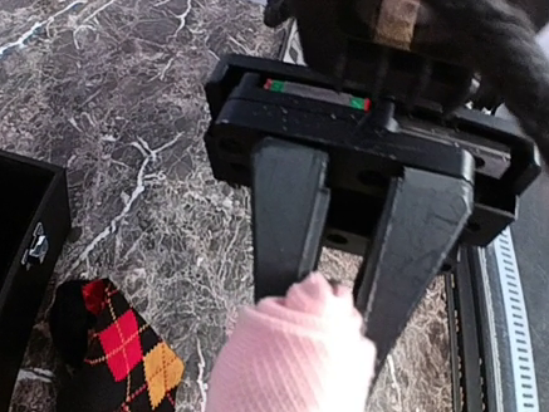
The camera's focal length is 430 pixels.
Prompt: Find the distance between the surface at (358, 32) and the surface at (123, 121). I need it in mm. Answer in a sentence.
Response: Measured in 3D, the distance from the surface at (358, 32) to the surface at (123, 121) is 404mm.

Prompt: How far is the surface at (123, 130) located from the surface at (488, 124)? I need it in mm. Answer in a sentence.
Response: The surface at (123, 130) and the surface at (488, 124) sit about 380mm from each other.

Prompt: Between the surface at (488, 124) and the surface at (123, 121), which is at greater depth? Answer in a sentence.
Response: For the surface at (488, 124) versus the surface at (123, 121), the deeper object is the surface at (123, 121).

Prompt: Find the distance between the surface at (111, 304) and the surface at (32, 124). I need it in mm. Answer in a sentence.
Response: distance from the surface at (111, 304) to the surface at (32, 124) is roughly 222mm

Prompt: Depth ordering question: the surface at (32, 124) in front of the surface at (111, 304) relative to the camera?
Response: nope

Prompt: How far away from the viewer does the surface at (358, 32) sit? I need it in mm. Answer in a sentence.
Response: The camera's distance to the surface at (358, 32) comes out to 65mm.

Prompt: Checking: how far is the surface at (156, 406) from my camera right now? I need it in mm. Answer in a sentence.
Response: The camera's distance to the surface at (156, 406) comes out to 273mm.

